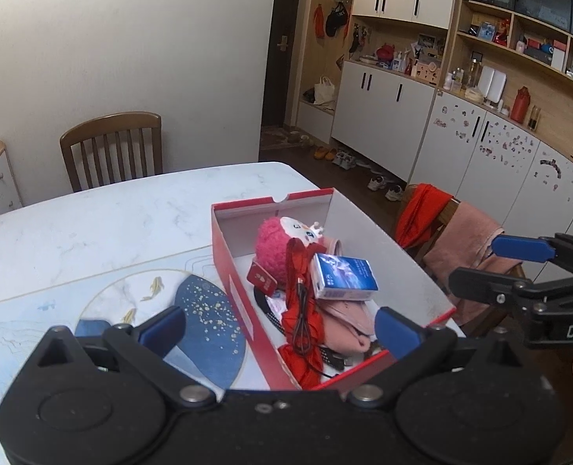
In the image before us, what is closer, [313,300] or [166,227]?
[313,300]

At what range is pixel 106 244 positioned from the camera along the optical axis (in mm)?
457

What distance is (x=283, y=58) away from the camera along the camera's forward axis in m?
2.859

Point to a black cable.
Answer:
[303, 318]

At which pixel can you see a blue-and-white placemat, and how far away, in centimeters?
(210,326), 36.3 centimeters

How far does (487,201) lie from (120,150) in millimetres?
2117

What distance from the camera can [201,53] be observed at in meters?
1.091

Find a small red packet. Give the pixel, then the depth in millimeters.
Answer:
[263,279], 388 millimeters

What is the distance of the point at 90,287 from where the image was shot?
377mm

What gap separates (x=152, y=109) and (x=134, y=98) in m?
0.103

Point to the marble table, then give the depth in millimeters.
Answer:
(112,217), 519 millimeters

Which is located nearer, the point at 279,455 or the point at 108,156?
the point at 279,455

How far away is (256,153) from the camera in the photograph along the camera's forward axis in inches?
62.37

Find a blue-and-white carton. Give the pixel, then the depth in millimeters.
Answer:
(346,277), 334 millimeters

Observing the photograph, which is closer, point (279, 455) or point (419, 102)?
point (279, 455)

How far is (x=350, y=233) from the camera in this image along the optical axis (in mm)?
463

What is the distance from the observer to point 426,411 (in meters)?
0.048

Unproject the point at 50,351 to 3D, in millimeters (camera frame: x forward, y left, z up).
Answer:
(64, 75, -38)

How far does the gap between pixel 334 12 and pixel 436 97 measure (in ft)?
5.677

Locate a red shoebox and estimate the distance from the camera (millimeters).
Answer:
(273, 203), 438 millimeters

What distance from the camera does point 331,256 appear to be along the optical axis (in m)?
0.356

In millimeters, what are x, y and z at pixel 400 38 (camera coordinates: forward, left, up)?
(2063, -1040, 1765)

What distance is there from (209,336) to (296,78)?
126.50 inches
